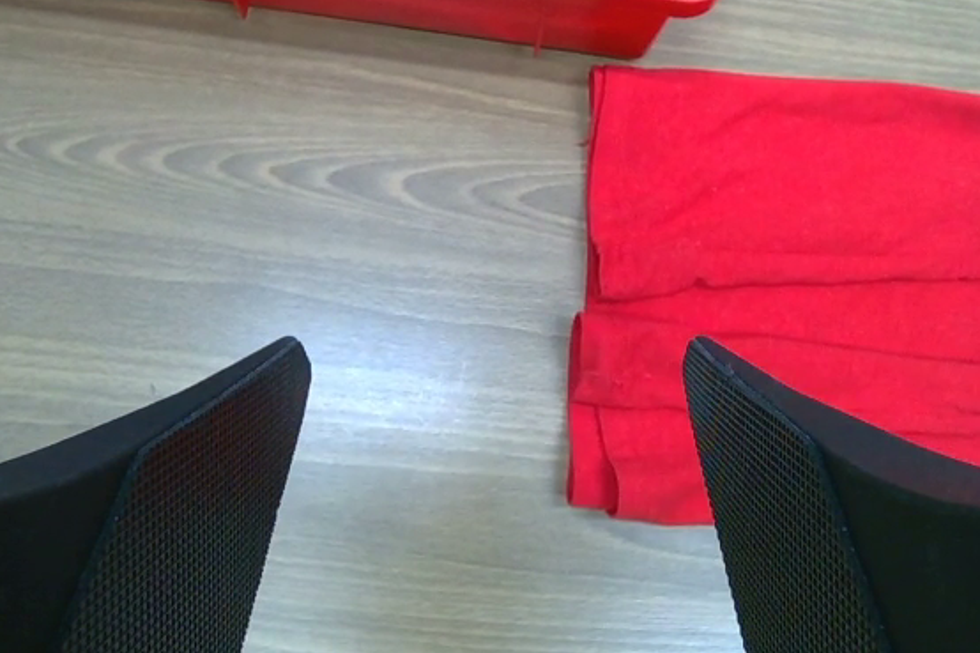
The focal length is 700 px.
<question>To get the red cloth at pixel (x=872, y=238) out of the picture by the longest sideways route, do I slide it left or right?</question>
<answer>left</answer>
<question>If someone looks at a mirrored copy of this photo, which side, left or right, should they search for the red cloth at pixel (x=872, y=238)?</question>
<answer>left</answer>
